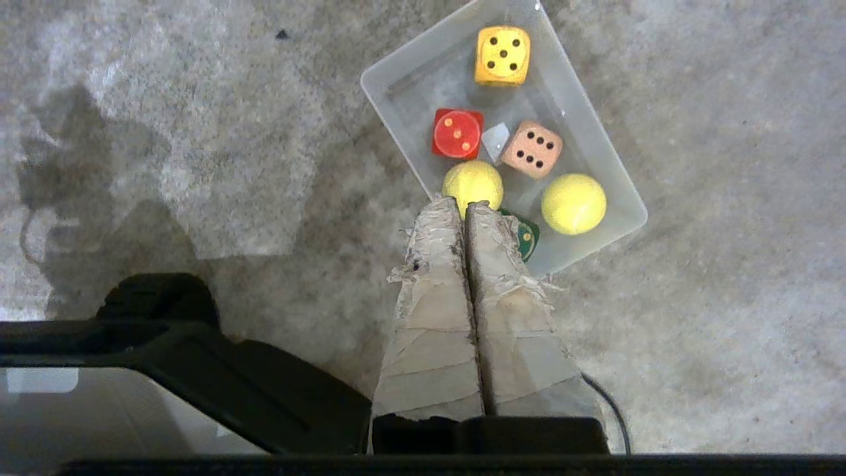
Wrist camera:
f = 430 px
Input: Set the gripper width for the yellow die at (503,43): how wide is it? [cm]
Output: 5.2 centimetres
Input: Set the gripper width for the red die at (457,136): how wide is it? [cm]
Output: 4.8 centimetres
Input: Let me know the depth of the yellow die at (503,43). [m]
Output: 0.414 metres
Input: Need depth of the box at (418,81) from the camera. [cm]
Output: 47.5 centimetres
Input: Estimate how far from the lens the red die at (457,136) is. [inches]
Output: 17.1 inches
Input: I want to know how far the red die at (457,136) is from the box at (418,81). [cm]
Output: 9.1 centimetres
